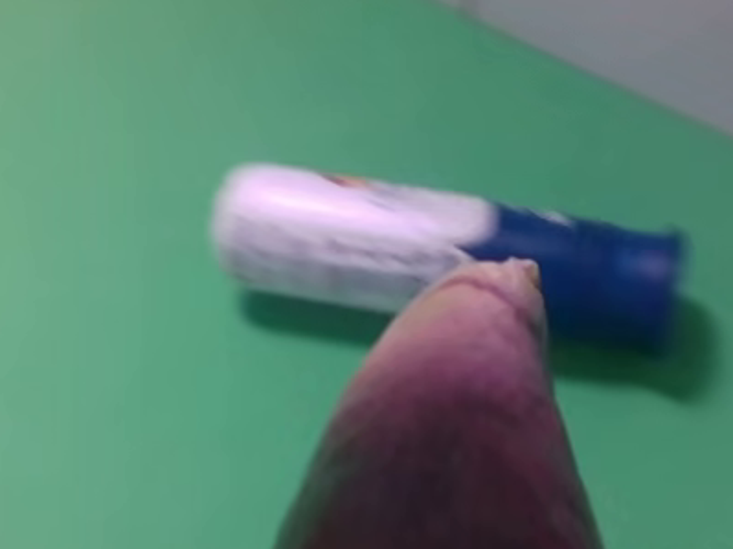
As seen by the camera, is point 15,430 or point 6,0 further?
point 6,0

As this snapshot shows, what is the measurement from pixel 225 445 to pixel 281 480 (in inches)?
1.00

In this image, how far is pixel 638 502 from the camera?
374 mm

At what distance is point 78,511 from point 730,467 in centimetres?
22.4

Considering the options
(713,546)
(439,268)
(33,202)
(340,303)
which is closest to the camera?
(713,546)

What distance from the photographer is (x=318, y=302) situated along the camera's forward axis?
434mm

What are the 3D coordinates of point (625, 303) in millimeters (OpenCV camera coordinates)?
(91, 10, 390)

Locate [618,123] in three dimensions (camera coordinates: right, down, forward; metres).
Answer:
(0.110, -0.066, 0.492)

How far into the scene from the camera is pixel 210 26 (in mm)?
542

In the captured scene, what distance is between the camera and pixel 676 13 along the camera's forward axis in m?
0.468

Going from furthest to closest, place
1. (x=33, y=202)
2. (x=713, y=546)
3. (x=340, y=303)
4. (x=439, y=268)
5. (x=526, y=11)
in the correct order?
(x=526, y=11) → (x=33, y=202) → (x=340, y=303) → (x=439, y=268) → (x=713, y=546)

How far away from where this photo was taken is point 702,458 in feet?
1.259

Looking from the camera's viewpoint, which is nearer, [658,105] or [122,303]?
[122,303]

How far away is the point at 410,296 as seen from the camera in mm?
401

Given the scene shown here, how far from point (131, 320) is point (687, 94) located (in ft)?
0.832

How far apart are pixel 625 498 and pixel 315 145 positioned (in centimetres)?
20.7

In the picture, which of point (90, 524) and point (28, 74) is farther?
point (28, 74)

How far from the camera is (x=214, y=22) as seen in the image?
1.786 ft

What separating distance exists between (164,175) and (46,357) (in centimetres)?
9.9

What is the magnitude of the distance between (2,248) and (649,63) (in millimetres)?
282

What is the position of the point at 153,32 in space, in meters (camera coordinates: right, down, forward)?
(-0.100, -0.114, 0.542)

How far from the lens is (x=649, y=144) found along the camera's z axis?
48.3 centimetres

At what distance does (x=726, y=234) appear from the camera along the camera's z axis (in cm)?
44.9
